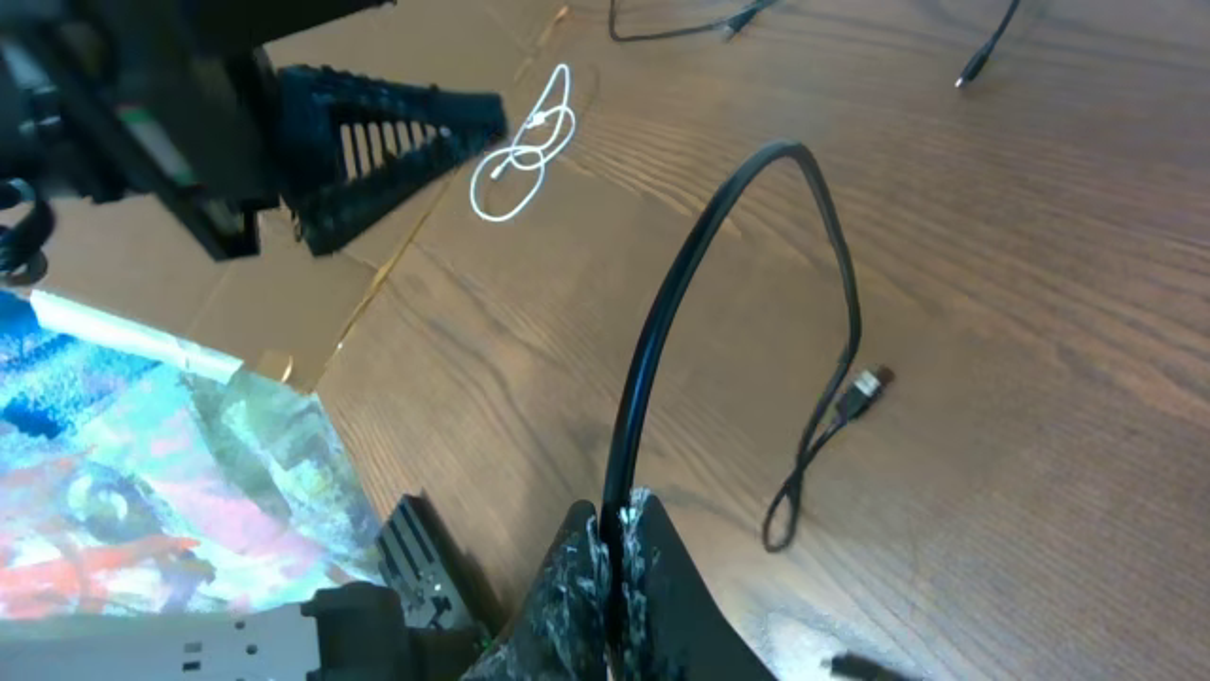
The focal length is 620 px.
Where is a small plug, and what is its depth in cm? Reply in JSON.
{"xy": [866, 386], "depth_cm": 39.7}
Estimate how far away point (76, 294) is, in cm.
70.0
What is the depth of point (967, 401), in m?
0.36
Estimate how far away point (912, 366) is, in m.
0.39
